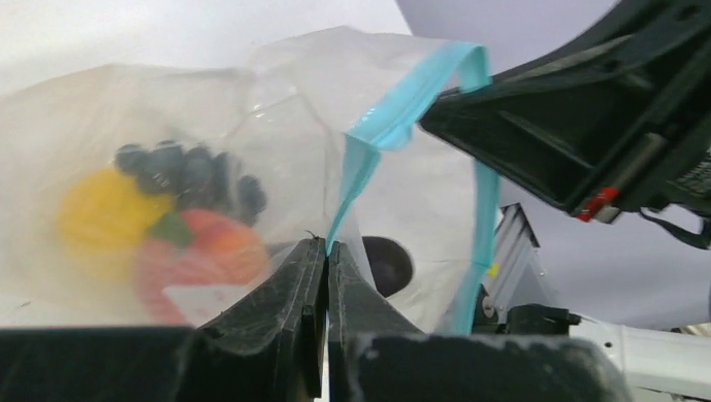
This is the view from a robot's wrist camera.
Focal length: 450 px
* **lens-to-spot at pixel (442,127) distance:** 21cm
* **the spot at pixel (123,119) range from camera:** 36cm
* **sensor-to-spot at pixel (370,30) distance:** 61cm
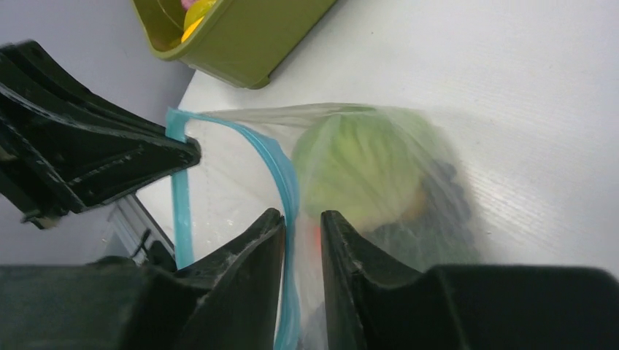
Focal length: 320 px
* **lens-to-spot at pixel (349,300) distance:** 7cm
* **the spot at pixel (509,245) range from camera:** 31cm
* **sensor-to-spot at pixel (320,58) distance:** 49cm
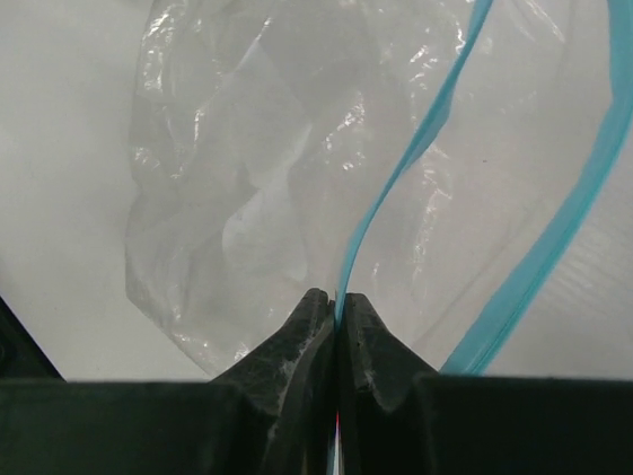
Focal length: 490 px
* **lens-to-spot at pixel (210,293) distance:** 35cm
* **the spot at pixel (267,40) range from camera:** 35cm
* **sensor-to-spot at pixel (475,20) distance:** 29cm
